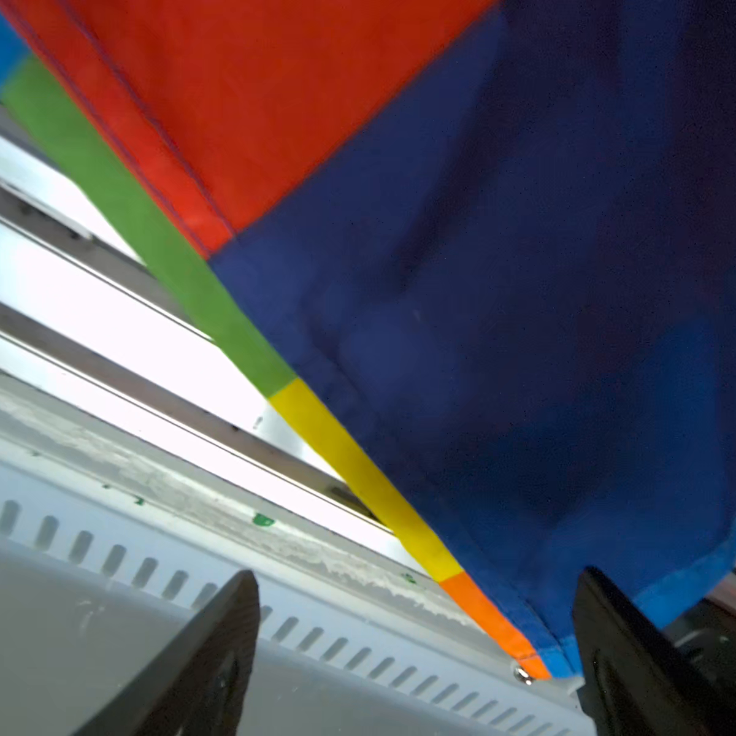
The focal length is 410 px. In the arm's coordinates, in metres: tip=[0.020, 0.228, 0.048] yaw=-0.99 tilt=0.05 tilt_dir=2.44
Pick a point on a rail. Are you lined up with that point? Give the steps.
Rail: pixel (21, 267)
Spot straight below the gripper: (411, 504)
Error right in the image ~ -0.094 m
Error up in the image ~ 0.059 m
Image right, in the arm's axes = (cos(yaw), sin(yaw)) = (cos(-0.99), sin(-0.99)) = (0.549, -0.836)
Image up, in the arm's axes = (-sin(yaw), cos(yaw)) = (0.836, 0.549)
Move = error right * image right + error up * image up = -0.094 * (0.549, -0.836) + 0.059 * (0.836, 0.549) = (-0.002, 0.111) m
New position = tip + move = (0.020, 0.228) + (-0.002, 0.111) = (0.018, 0.339) m
Length of the move = sqrt((-0.002)**2 + 0.111**2) = 0.111 m
Lined up (within 0.02 m)? 0.111 >= 0.02, so no
